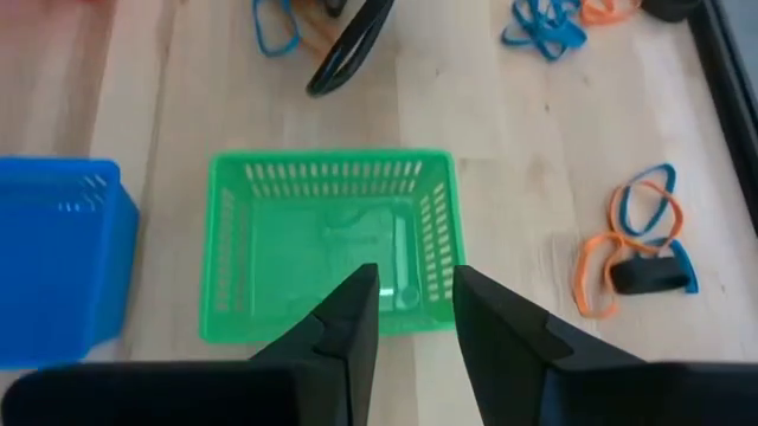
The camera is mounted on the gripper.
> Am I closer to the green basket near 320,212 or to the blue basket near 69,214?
the green basket
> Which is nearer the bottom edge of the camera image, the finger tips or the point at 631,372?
the point at 631,372
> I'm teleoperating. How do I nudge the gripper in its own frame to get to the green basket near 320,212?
5.5 cm left / 4.2 cm down / 17.1 cm forward
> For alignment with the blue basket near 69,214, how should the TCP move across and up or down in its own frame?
22.6 cm left / 3.6 cm down
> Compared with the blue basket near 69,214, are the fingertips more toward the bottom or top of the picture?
bottom
